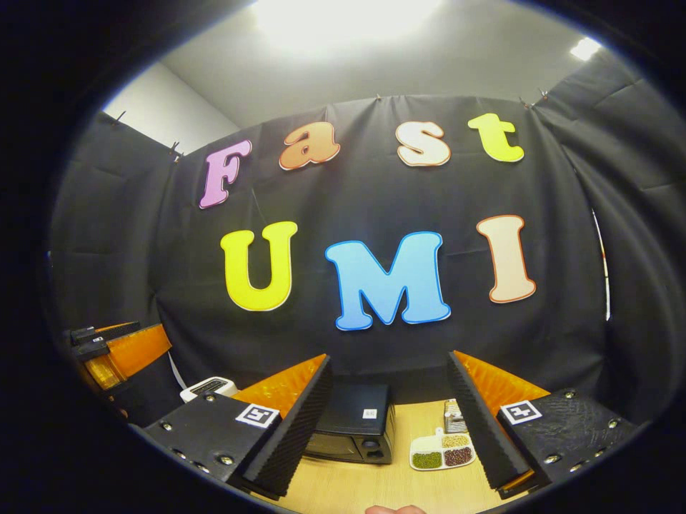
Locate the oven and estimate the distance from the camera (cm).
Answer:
(354, 422), 38.6 cm

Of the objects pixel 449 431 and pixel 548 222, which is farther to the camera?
pixel 548 222

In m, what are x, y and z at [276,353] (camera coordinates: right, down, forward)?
(-0.250, 0.378, 0.721)

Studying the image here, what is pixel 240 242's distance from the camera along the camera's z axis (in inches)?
31.38

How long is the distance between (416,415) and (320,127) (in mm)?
1324

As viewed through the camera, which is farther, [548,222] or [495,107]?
[495,107]

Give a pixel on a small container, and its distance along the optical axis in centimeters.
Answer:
(454, 415), 42.4 centimeters

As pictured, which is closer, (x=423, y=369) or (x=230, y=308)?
(x=423, y=369)

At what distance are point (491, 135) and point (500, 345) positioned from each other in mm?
994

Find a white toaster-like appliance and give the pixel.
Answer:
[209,387]

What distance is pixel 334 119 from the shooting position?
34.72 inches

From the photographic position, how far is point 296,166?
83.5 cm

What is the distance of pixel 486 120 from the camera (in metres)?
0.75

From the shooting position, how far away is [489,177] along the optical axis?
0.68 meters

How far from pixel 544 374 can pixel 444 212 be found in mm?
807

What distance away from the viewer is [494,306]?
59.7 centimetres

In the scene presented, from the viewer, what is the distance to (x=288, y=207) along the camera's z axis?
79.0 centimetres

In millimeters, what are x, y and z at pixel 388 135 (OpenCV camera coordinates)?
(162, -568, 811)

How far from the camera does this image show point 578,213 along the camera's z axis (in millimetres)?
535

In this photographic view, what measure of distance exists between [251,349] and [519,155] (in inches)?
54.72
